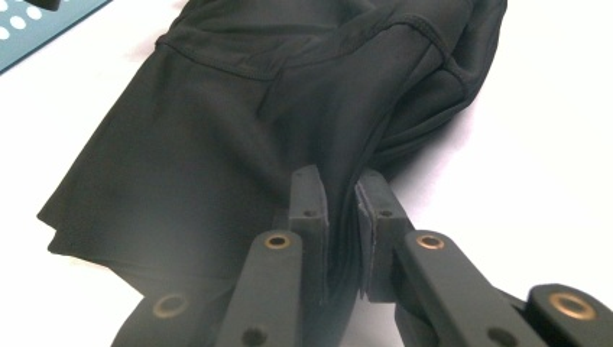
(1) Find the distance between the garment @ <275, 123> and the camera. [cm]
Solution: Roughly 15.3 cm.
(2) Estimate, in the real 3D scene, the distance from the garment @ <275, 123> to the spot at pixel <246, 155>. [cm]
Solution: Roughly 2.2 cm.
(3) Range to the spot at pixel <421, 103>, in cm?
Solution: Roughly 11.9 cm.
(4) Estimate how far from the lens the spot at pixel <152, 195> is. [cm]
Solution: Roughly 15.3 cm.
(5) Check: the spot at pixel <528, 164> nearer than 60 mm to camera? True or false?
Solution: False.
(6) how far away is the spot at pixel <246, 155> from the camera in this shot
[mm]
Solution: Roughly 144 mm.
